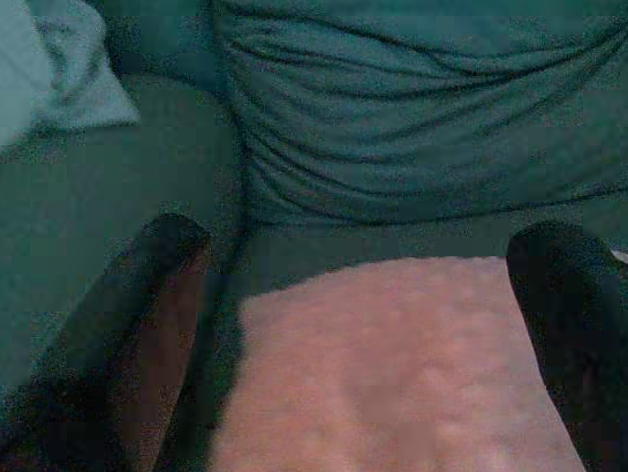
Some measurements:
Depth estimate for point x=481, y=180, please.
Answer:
Approximately 0.477 m
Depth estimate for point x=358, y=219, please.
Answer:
Approximately 0.490 m
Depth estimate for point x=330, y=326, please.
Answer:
Approximately 0.240 m
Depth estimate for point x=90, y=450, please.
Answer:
Approximately 0.061 m
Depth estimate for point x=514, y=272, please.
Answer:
Approximately 0.098 m
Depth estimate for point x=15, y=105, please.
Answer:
Approximately 0.346 m
